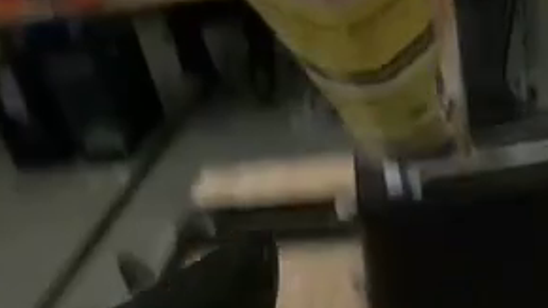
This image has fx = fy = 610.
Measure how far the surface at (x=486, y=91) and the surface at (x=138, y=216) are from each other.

2.16 m

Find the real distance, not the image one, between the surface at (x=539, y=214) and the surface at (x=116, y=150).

2.82 m

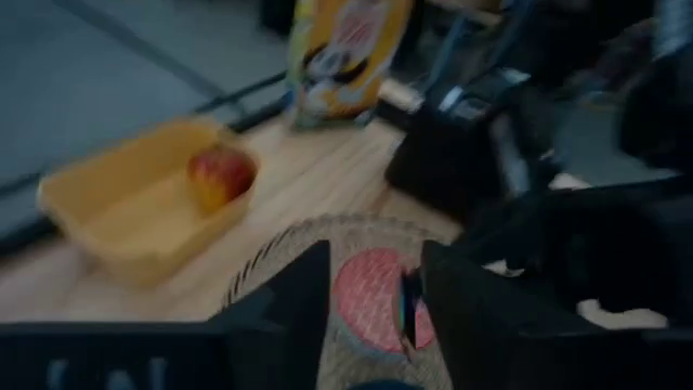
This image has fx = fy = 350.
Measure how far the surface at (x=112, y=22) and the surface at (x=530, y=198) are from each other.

3.10 m

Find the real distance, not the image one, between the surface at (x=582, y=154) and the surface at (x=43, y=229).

3.38 m

